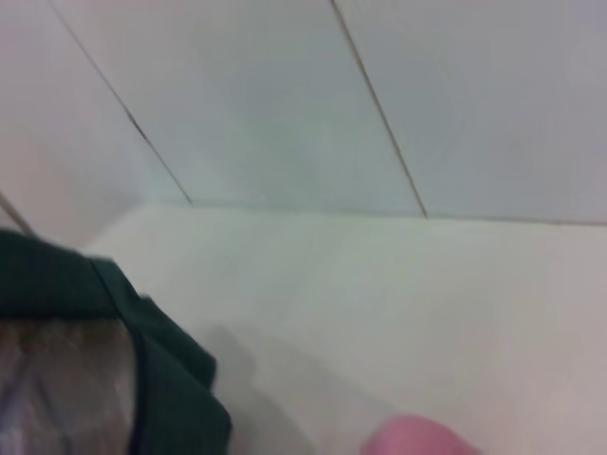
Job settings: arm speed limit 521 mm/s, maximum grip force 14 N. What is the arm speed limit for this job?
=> 521 mm/s
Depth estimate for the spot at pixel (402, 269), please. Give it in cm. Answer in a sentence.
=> The distance from the camera to the spot at pixel (402, 269) is 47.1 centimeters.
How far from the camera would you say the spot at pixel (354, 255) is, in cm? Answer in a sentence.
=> From the lens, the spot at pixel (354, 255) is about 51.6 centimeters away.
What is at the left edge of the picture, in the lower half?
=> A dark green piece with a clear or shiny part, probably the gripper
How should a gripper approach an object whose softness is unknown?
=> Slowly, with a light grip
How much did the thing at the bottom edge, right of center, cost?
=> The photo can't show that.
